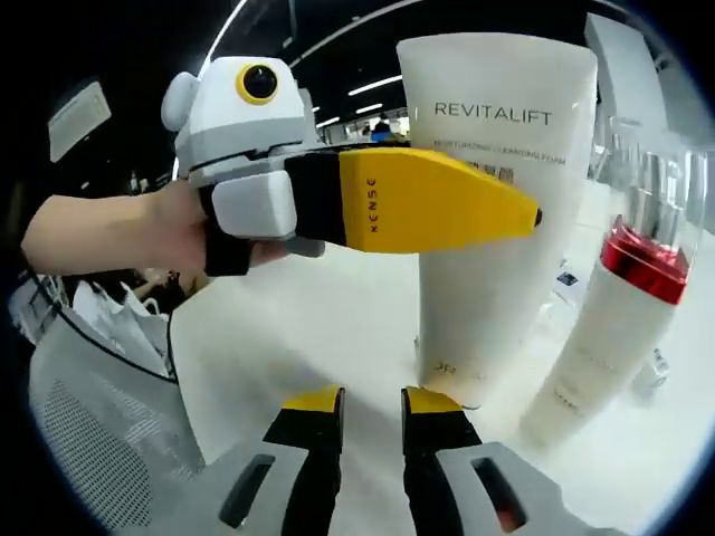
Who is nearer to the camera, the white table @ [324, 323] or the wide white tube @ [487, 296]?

wide white tube

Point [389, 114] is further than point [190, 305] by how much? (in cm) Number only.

403.2

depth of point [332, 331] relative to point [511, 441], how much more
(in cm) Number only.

12.5

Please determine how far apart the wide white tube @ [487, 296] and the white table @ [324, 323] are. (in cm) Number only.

19.5

